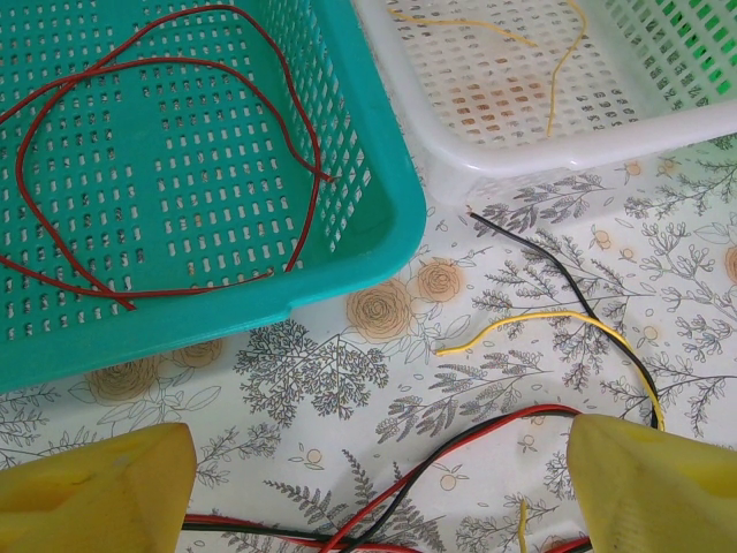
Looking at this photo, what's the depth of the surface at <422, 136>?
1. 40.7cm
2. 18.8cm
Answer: 2
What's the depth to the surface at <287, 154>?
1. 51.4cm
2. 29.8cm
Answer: 2
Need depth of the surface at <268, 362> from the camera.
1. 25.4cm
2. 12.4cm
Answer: 1
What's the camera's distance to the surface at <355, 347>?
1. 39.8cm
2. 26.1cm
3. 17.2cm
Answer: 2
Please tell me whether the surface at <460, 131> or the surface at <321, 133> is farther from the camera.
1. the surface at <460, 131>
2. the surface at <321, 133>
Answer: 1
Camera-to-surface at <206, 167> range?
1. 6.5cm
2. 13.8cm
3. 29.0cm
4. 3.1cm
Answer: 3
